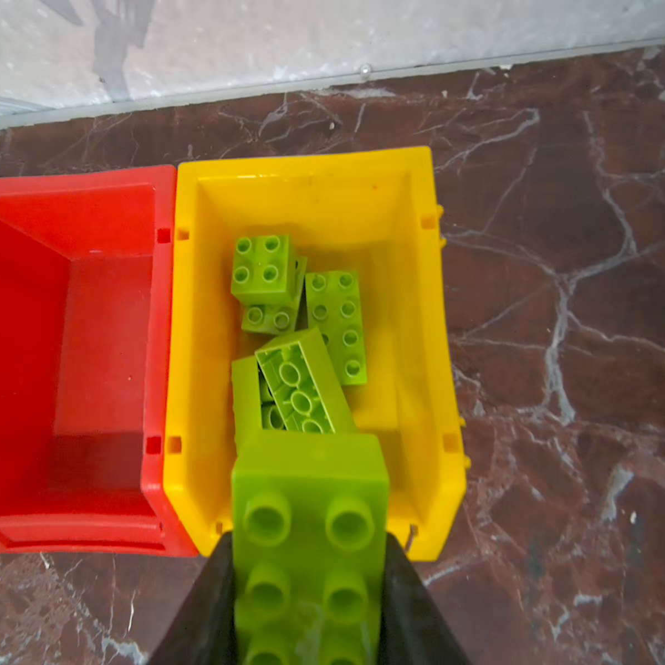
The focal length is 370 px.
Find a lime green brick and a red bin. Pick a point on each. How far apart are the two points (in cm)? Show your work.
Lime green brick: pixel (310, 483), depth: about 7.4 cm
Red bin: pixel (36, 458), depth: about 22.7 cm
Gap across the image: about 16.8 cm
Depth gap = 22.7 - 7.4 = 15.3 cm
Straight-line distance = sqrt(gap across the image^2 + depth gap^2) = sqrt(16.8^2 + 15.3^2) = 22.7 cm
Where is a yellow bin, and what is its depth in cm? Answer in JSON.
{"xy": [354, 206], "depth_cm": 20.0}
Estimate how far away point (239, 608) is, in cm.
7.6
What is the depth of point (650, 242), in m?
0.23
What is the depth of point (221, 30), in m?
0.26
